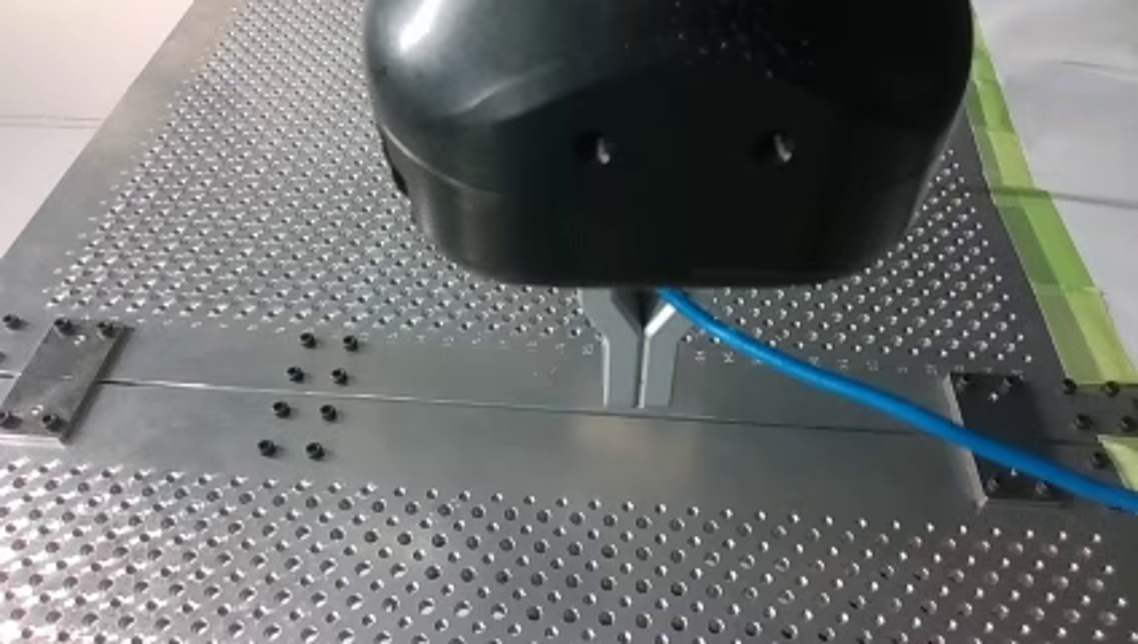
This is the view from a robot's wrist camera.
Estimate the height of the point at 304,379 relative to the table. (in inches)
0.0
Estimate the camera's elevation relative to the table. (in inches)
17.3
